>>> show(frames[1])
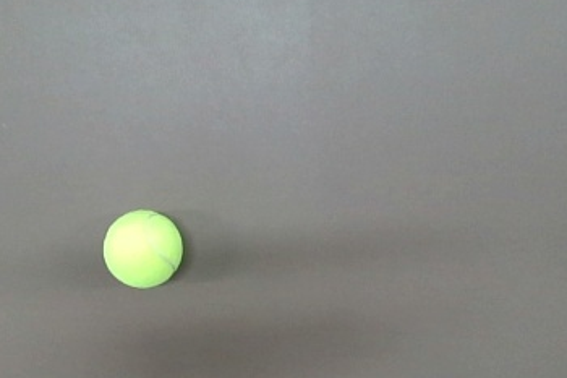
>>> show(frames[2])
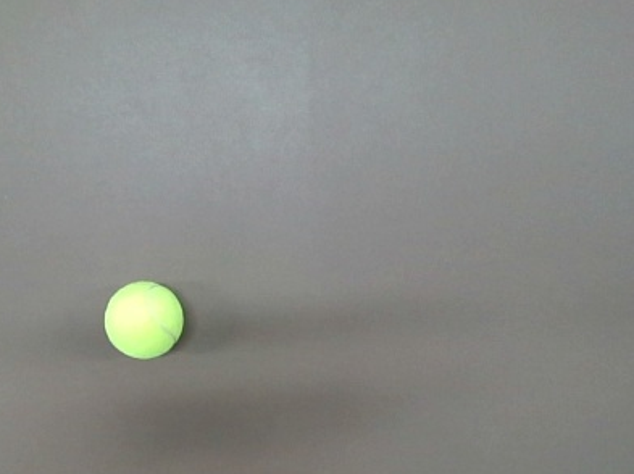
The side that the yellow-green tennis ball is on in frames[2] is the left.
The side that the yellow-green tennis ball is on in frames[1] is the left.
